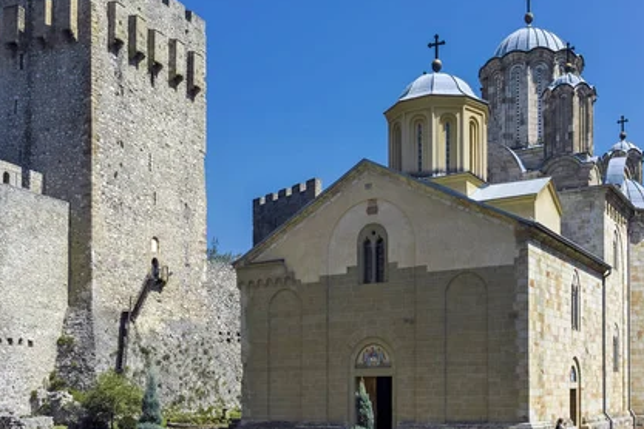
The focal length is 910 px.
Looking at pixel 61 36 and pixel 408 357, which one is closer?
pixel 408 357

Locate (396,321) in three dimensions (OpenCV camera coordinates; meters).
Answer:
(2.07, 3.00, 25.31)

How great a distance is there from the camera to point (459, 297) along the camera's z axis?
24.5m

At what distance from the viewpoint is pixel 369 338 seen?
1011 inches

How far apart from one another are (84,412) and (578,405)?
16514 mm

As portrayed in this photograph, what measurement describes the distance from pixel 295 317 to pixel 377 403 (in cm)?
361

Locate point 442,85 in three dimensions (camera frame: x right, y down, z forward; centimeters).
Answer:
(389, -415, 2935)

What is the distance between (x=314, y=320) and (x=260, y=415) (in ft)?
11.2

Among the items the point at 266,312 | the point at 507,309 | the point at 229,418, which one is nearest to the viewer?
the point at 507,309

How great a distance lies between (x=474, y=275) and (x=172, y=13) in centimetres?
2261

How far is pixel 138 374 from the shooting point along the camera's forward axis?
35.8 m

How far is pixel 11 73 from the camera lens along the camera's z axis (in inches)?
1468

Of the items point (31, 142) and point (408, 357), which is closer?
point (408, 357)

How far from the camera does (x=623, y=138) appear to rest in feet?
142

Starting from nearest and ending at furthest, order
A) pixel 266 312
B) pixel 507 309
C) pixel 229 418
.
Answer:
1. pixel 507 309
2. pixel 266 312
3. pixel 229 418

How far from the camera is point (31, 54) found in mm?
36749

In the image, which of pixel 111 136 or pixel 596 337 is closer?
pixel 596 337

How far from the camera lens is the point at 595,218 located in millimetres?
31923

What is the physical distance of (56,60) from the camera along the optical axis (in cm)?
3618

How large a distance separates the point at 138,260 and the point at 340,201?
513 inches

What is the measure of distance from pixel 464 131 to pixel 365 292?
660 centimetres

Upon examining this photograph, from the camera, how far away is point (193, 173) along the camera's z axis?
41.7 meters

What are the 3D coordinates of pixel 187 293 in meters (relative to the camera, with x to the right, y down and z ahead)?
(-5.94, 3.53, 40.33)
